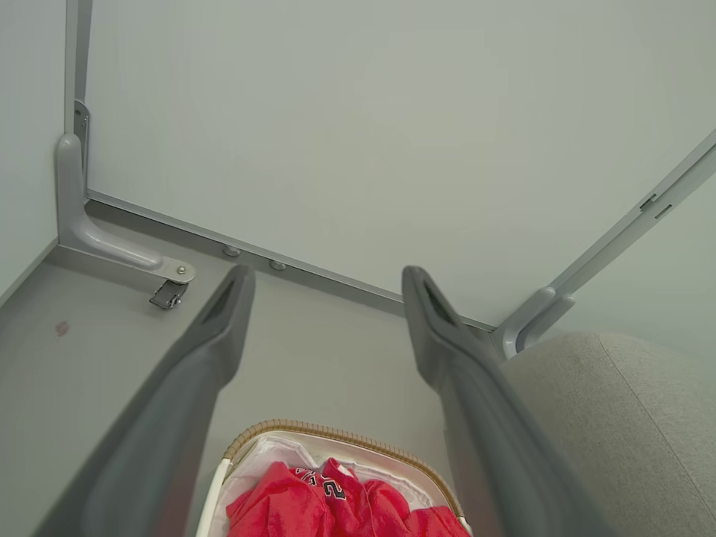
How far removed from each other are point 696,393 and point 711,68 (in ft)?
1.58

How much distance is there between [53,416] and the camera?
1.374 feet

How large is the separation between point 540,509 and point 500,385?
0.074 feet

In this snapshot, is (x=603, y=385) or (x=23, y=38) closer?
(x=23, y=38)

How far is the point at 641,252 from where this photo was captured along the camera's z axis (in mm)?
807

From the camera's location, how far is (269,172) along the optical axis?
609 mm

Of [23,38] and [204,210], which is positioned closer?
[23,38]

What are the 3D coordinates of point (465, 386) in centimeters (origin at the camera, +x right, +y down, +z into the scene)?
(2.0, 2.2, 7.2)

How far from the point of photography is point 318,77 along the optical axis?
0.52 m

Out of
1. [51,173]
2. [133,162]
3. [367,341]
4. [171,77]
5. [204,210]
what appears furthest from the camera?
[367,341]

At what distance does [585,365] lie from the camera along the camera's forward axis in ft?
1.76

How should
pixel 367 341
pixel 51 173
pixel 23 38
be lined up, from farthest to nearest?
pixel 367 341, pixel 51 173, pixel 23 38

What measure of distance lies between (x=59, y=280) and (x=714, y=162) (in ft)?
3.81

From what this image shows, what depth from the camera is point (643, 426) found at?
1.497 feet

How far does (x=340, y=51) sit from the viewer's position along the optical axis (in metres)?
0.50

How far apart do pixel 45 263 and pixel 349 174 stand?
54.1 cm

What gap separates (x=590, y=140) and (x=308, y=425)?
2.074ft

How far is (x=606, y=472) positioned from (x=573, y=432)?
5.6cm

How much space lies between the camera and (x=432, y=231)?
72.4cm

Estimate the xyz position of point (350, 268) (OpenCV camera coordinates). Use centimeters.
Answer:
(-1.6, -0.2, 77.0)

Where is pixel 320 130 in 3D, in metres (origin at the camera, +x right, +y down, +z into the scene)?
(-0.059, -0.223, 0.570)

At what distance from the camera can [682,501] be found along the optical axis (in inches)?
15.62
